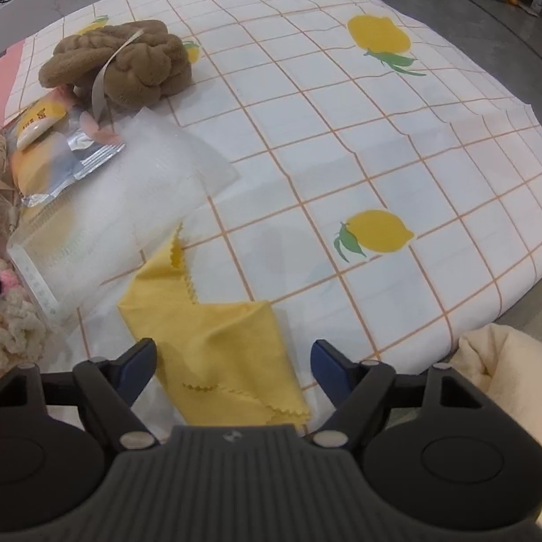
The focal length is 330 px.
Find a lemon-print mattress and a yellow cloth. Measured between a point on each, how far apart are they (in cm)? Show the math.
Lemon-print mattress: pixel (399, 200), depth ~ 18.8 cm
Yellow cloth: pixel (224, 366), depth ~ 15.3 cm
Gap in the image plane ~ 14.1 cm
Depth gap = 18.8 - 15.3 = 3.5 cm
Total distance = sqrt(gap in the image plane**2 + depth gap**2) = sqrt(14.1**2 + 3.5**2) = 14.5 cm
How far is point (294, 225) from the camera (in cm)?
18.8
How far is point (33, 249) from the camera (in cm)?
18.9
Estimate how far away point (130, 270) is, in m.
0.185
